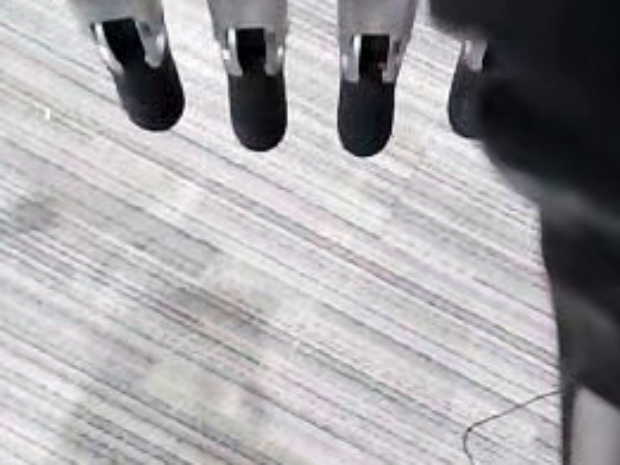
Q: Compare the spot at pixel (x=162, y=262) with the spot at pixel (x=378, y=67): which one is closer to the camera?
A: the spot at pixel (x=378, y=67)
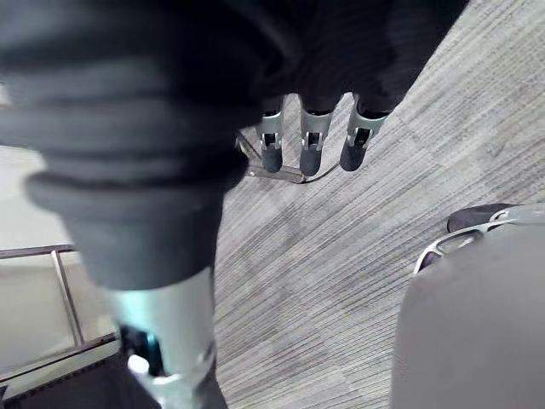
Q: Compare the spot at pixel (x=106, y=326) with the spot at pixel (x=200, y=384): which one is closer to the camera?
A: the spot at pixel (x=200, y=384)
